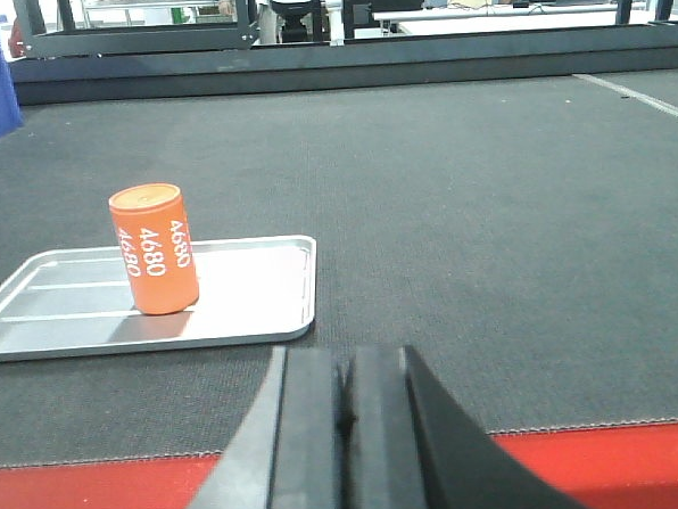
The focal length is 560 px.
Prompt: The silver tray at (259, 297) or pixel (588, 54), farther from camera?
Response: pixel (588, 54)

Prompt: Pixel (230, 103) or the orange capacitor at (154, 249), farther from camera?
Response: pixel (230, 103)

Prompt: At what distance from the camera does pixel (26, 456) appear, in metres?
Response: 0.290

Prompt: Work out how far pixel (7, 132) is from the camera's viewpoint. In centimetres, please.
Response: 88.2

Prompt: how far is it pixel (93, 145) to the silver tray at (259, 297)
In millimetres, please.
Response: 525

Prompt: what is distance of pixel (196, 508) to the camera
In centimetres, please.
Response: 7.6

